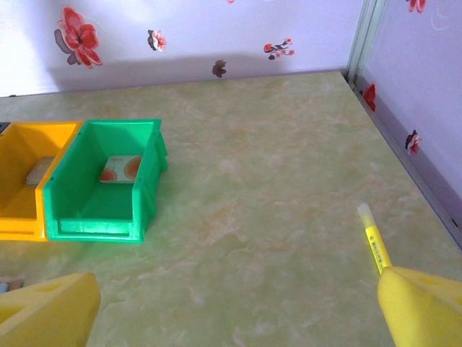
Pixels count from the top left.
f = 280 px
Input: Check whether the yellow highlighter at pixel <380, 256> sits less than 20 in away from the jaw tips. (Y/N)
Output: Y.
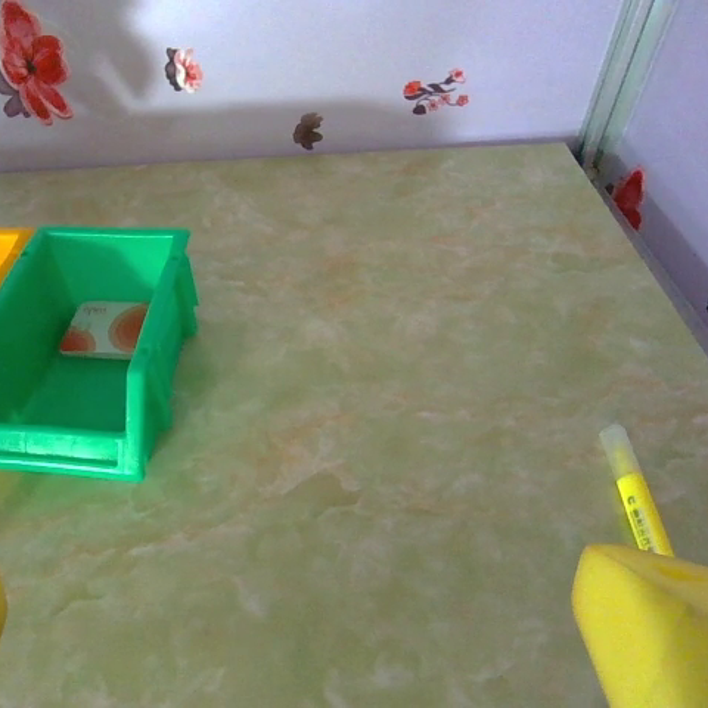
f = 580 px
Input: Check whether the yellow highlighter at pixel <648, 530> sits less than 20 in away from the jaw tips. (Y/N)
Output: Y.
